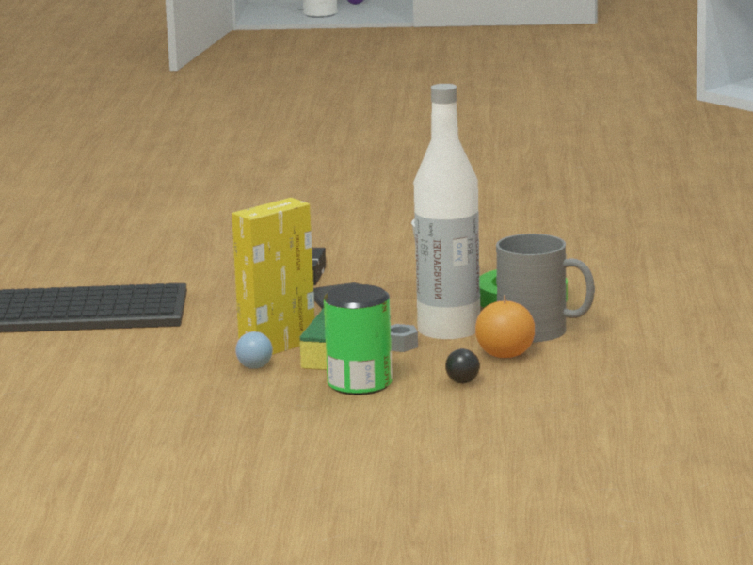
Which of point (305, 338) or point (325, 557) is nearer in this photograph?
point (325, 557)

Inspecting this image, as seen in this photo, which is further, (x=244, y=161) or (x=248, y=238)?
(x=244, y=161)

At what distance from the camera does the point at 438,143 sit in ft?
8.815

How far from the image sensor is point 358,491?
7.629ft

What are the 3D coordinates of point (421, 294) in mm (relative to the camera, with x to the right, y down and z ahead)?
(54, 14, 2742)

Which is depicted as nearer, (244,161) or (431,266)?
(431,266)

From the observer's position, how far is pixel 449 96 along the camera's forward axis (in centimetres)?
266.9

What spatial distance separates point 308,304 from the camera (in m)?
2.723

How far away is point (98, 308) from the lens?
2.841 meters

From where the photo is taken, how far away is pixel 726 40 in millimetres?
3779

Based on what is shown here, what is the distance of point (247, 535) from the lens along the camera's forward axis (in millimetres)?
2233

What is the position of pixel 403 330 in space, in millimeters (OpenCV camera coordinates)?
(32, 58, 2728)

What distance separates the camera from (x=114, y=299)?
286.2 centimetres

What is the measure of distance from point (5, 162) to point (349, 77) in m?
0.721

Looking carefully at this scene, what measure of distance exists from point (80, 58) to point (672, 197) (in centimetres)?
138.6

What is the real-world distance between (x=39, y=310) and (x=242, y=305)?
0.975 ft

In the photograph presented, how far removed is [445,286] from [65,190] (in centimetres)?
87.8
